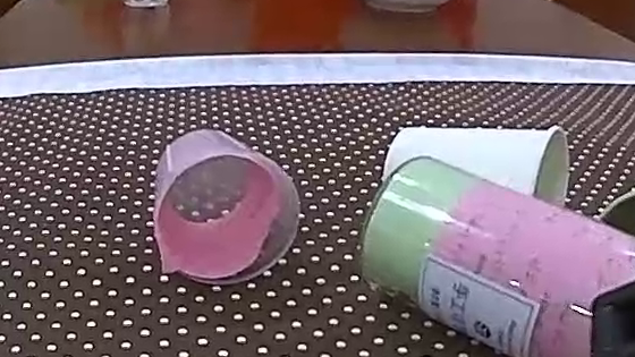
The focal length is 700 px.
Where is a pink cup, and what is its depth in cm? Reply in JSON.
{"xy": [225, 211], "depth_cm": 34.2}
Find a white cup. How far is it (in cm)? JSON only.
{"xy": [526, 160], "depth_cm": 33.8}
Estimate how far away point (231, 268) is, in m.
0.339
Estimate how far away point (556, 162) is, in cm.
37.7
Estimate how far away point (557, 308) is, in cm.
25.9
